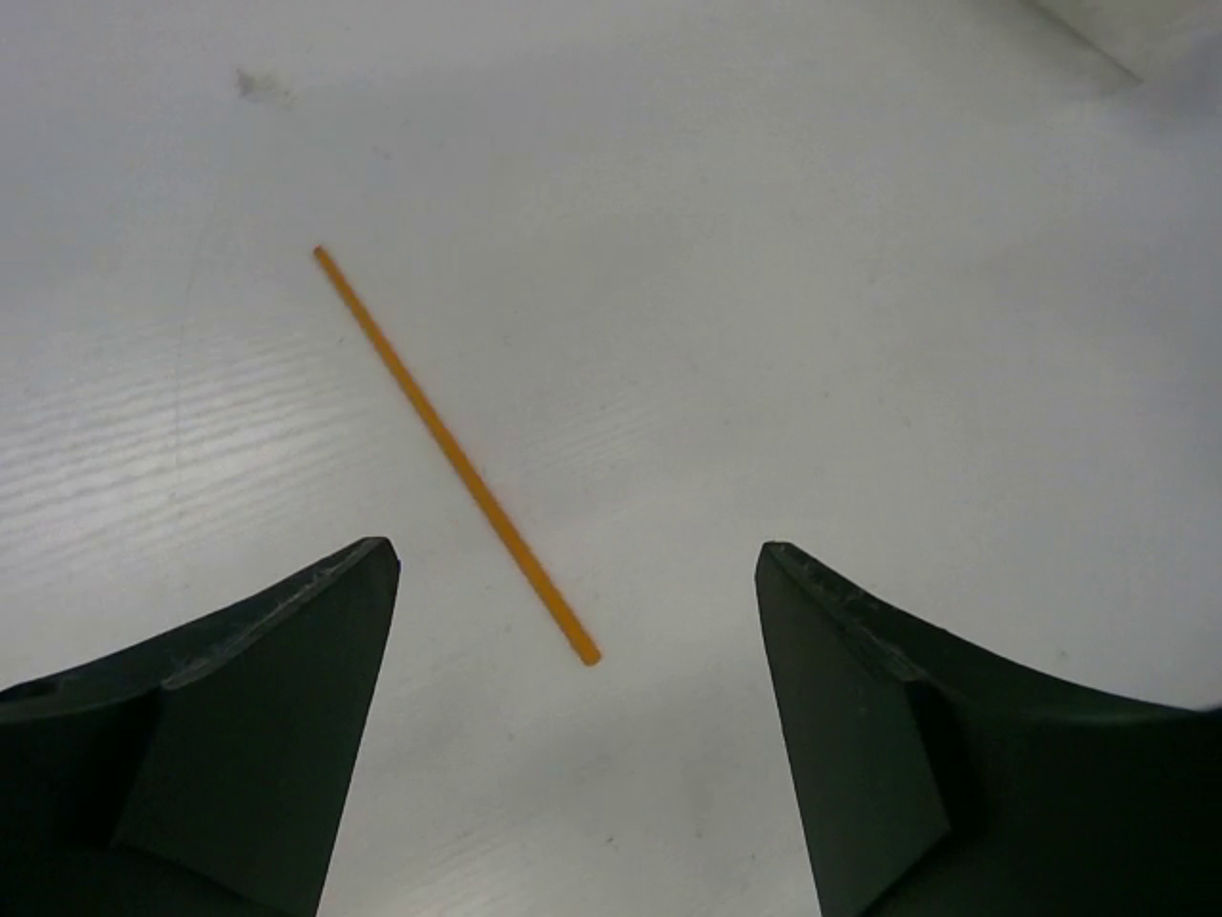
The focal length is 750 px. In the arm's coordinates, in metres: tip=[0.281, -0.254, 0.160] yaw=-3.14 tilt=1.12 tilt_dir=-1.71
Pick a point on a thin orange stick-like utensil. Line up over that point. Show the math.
Thin orange stick-like utensil: at (459, 453)
Where the gripper would land: (481, 591)
Error right in the image: about -0.012 m
Error up in the image: about 0.051 m
Image right, in the arm's axes = (cos(yaw), sin(yaw)) = (cos(-3.14), sin(-3.14)) = (-1.000, -0.002)
Image up, in the arm's axes = (-sin(yaw), cos(yaw)) = (0.002, -1.000)
Move = error right * image right + error up * image up = -0.012 * (-1.000, -0.002) + 0.051 * (0.002, -1.000) = (0.012, -0.051) m
Goal = tip + move = (0.281, -0.254) + (0.012, -0.051) = (0.293, -0.305) m
Length of the move = sqrt(0.012^2 + (-0.051)^2) = 0.052 m
Lined up to begin with (within 0.02 m)? 0.052 >= 0.02, so no
